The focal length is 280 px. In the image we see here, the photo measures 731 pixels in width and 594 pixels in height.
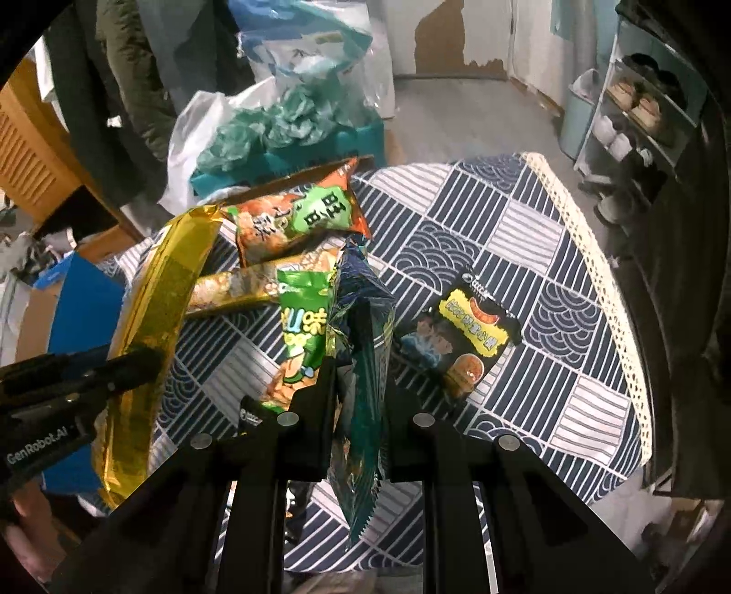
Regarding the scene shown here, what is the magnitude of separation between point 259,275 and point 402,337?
147 millimetres

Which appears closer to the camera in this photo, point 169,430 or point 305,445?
point 305,445

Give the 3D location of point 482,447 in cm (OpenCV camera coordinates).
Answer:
(3.6, 4.3, 6.5)

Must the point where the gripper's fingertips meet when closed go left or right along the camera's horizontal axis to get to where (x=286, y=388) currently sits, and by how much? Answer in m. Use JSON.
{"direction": "left", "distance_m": 0.052}

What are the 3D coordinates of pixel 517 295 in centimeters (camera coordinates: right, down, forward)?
(15.8, 0.0, 23.9)

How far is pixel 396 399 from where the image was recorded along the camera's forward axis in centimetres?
8.7

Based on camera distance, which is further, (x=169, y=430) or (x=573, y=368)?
(x=169, y=430)

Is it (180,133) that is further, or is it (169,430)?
(180,133)

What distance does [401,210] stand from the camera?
0.972 ft

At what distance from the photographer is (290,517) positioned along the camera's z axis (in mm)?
165

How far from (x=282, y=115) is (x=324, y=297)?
0.31 meters

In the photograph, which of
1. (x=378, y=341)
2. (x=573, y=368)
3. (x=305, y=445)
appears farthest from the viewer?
(x=573, y=368)

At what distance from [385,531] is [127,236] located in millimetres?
1003

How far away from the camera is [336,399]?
0.301 feet

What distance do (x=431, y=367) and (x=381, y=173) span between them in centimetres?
22.2

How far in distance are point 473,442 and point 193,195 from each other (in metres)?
0.52

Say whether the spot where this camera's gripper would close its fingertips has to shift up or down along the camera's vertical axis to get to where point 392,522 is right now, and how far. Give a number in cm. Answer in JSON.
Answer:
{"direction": "down", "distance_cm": 13.5}

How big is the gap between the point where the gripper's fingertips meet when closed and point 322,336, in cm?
7.9

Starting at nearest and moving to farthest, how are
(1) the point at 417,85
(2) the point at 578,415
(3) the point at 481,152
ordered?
(2) the point at 578,415 < (3) the point at 481,152 < (1) the point at 417,85

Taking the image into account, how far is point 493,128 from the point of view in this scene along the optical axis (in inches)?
35.92

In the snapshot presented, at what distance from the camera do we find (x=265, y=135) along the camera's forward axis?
1.209ft

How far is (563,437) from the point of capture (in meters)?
0.17

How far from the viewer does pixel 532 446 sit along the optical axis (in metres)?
0.18

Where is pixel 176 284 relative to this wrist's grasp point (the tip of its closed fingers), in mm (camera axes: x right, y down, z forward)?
(-111, -43, 21)

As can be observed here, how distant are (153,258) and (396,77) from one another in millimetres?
1586

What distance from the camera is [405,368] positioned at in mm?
237

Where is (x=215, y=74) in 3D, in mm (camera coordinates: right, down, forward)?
(-275, -439, 378)
